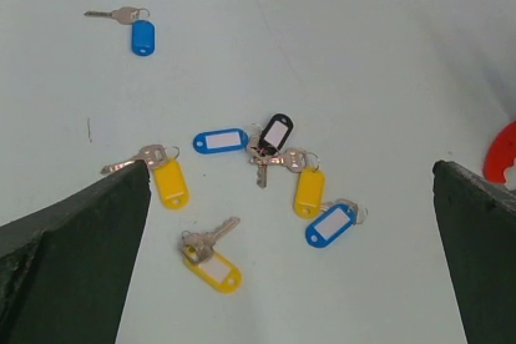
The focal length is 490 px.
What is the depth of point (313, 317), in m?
0.360
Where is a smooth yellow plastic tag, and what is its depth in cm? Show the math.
Location: (310, 181)
Edges: (304, 218), (314, 169)
Size in pixels = √((314 - 304)² + (218 - 169)²) = 50 px
Physical size ≈ 4.4 cm
Depth = focal length × physical size / size in pixels = 490 × 4.4 / 50 = 43.1 cm
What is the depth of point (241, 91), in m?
0.472
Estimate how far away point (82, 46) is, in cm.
46.3
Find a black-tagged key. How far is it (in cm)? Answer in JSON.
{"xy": [274, 135], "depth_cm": 44.1}
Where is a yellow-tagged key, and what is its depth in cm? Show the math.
Location: (217, 269)
Edges: (204, 280), (222, 257)
Size in pixels = √((222 - 204)² + (280 - 257)²) = 29 px
Physical size ≈ 2.2 cm
Depth = focal length × physical size / size in pixels = 490 × 2.2 / 29 = 37.2 cm
